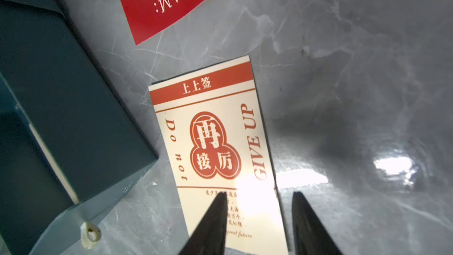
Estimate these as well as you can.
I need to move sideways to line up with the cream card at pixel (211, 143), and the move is 3.3 cm left.
